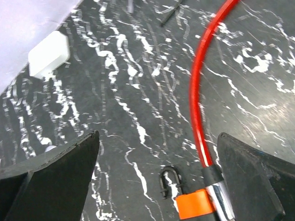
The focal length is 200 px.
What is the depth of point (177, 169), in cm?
27.2
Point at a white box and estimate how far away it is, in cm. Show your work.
Position in the image: (49, 52)
Edges: (29, 75), (67, 36)
Apparent size = sqrt((67 - 29)^2 + (75 - 36)^2) = 54 px
Real size ≈ 12.4 cm
Depth = focal length * real size / apparent size = 200 * 12.4 / 54 = 45.9 cm
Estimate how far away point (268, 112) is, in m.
0.234
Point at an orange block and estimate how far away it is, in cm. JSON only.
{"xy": [193, 204], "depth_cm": 23.3}
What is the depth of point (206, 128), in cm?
26.5
